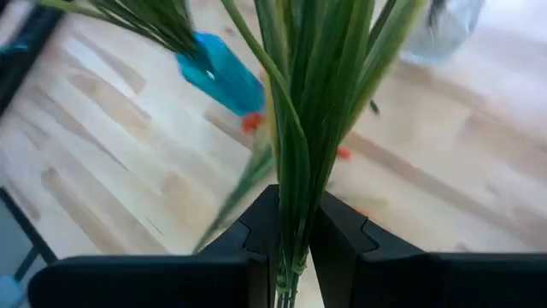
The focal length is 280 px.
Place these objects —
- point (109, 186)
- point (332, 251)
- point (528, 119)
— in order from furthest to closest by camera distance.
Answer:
1. point (109, 186)
2. point (528, 119)
3. point (332, 251)

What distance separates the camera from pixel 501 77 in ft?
0.935

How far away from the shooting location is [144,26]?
0.209 metres

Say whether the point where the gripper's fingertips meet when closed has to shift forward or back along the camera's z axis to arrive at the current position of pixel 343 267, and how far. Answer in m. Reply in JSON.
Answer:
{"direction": "back", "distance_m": 0.041}

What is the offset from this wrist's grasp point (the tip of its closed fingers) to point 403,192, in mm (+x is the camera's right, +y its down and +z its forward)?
(131, 25, 187)

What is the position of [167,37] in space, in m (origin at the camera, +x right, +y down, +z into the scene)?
(-0.084, -0.092, 0.223)

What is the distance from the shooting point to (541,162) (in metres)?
0.262

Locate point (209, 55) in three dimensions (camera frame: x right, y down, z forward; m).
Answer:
(-0.058, -0.090, 0.260)

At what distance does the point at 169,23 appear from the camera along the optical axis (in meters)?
0.212

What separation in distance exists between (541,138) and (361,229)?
1.014 feet

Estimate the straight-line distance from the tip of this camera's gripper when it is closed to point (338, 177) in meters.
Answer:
0.223

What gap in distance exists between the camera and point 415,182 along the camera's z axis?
294 millimetres

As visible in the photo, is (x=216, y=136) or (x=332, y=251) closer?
(x=332, y=251)

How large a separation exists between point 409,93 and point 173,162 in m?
0.320

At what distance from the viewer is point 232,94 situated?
30.9 centimetres

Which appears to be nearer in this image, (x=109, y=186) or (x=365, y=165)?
(x=365, y=165)

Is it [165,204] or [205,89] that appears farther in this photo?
[165,204]

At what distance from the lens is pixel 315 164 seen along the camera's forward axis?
0.093 m

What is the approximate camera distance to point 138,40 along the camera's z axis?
0.468 metres

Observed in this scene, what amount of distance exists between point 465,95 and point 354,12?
0.926 ft

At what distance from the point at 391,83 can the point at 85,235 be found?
49.0 cm

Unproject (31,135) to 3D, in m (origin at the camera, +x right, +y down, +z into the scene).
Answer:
(-0.451, -0.029, 0.515)

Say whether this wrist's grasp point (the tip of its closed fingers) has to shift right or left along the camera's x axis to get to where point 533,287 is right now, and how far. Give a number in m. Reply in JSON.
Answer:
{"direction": "right", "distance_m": 0.023}

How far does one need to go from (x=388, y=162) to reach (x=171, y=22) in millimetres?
252

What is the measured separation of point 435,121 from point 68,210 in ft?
1.795

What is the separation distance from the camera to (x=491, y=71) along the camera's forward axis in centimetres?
28.9

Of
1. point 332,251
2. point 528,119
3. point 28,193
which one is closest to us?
point 332,251
